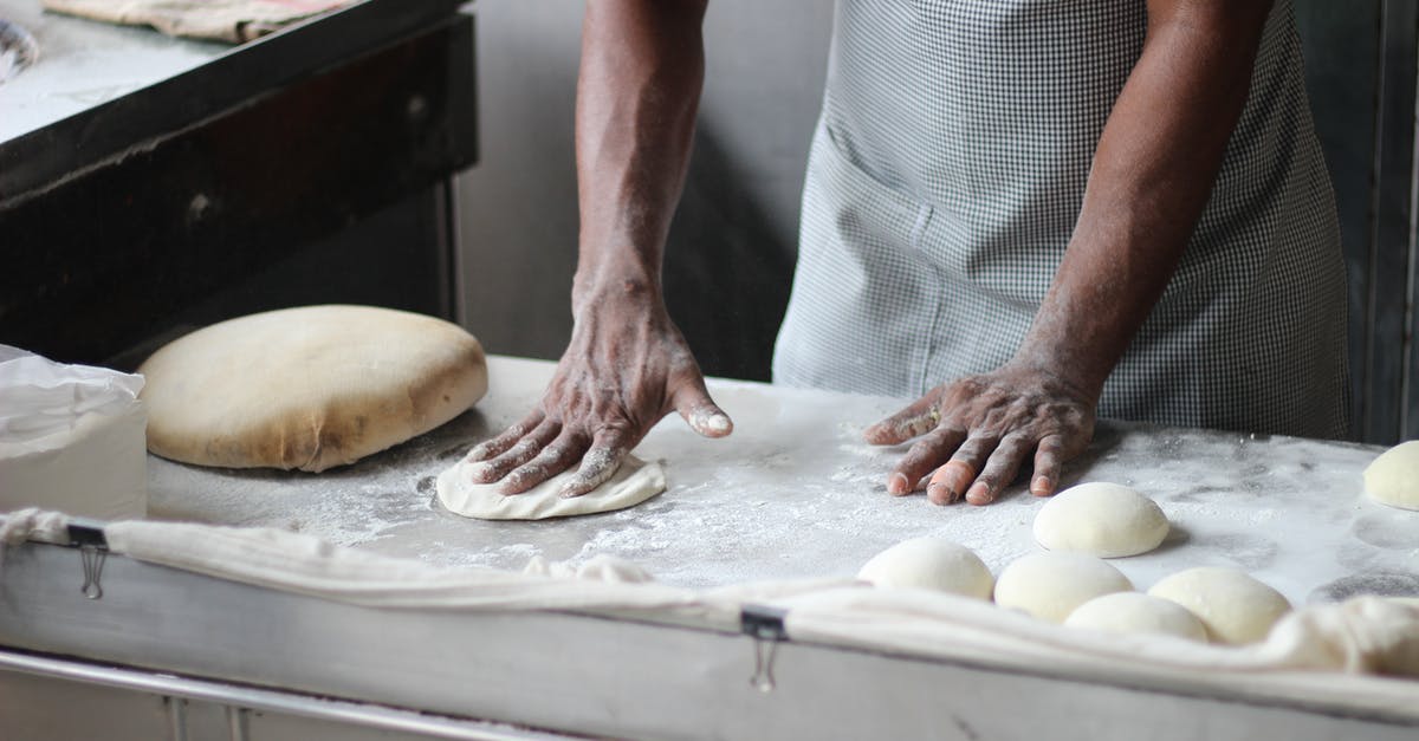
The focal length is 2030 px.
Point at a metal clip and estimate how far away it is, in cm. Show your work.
Position in the image: (762, 635)
Opposite edges: (760, 605), (765, 693)
Span in pixels = √((765 - 760)² + (693 - 605)²) = 88 px
Real span ≈ 5.2 cm
Depth = focal length × real span / span in pixels = 2030 × 5.2 / 88 = 120.0 cm
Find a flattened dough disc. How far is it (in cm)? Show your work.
Position in the image: (308, 388)
Opposite edges: (147, 404), (484, 365)
Span in pixels = √((484 - 147)² + (404 - 365)²) = 339 px
Real span ≈ 28.6 cm
Depth = focal length × real span / span in pixels = 2030 × 28.6 / 339 = 171.3 cm
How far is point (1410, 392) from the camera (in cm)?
246.8
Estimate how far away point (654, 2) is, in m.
1.925
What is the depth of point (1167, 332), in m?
1.829
